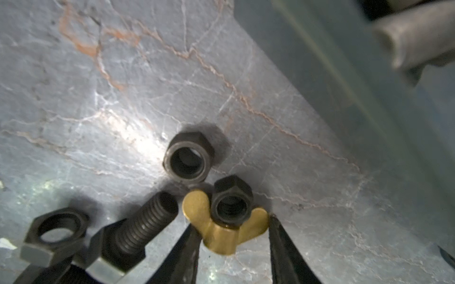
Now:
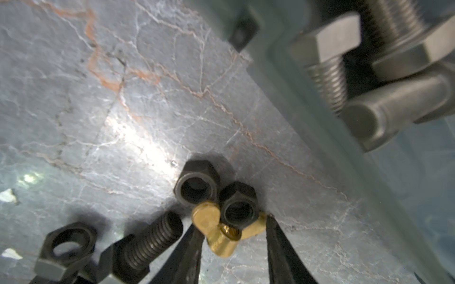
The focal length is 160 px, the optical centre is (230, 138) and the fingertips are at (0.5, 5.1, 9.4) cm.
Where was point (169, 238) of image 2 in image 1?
[162, 218]
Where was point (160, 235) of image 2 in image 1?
[151, 215]
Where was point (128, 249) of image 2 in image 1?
[118, 231]
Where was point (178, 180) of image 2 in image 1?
[167, 152]
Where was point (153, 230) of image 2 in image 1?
[144, 210]
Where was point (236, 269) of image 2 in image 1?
[240, 255]
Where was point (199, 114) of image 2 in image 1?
[187, 79]
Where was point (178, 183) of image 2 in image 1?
[167, 155]
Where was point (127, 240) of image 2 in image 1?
[118, 223]
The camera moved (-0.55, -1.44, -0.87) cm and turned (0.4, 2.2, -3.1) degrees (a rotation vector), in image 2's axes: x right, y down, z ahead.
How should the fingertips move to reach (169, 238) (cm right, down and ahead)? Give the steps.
In image 1: (162, 218)
Lens distortion: small
Corrected for the turn = (162, 218) rotated by (-0.4, -2.2, 3.1) degrees = (150, 217)
Shift in y = 217 - 238 = -21 px
Pixels from centre = 217 - 138 = 79 px
Depth = (focal length * move down - pixels from centre * move ahead) / shift = (160 * (-1.44) - 79 * (-0.87)) / (-21) = (-230.4 - (-68.73)) / (-21) = -161.67 / (-21) = 7.7 cm
Right of the camera ≈ -2.9 cm
Down from the camera ≈ 4.5 cm
From the fingertips = (right, down, depth) - fingertips = (-2.9, 4.5, 7.7) - (0.5, 5.1, 9.4) = (-3.4, -0.6, -1.7) cm
Between the fingers? maybe
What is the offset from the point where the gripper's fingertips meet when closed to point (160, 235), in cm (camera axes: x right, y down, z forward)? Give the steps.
In image 1: (151, 215)
Lens distortion: small, but non-square pixels can throw off triangulation
Depth by eye ≈ 8.3 cm
Right of the camera ≈ -3.6 cm
Down from the camera ≈ 4.7 cm
From the fingertips = (right, down, depth) - fingertips = (-3.6, 4.7, 8.3) - (0.5, 5.1, 9.4) = (-4.1, -0.4, -1.1) cm
Between the fingers? maybe
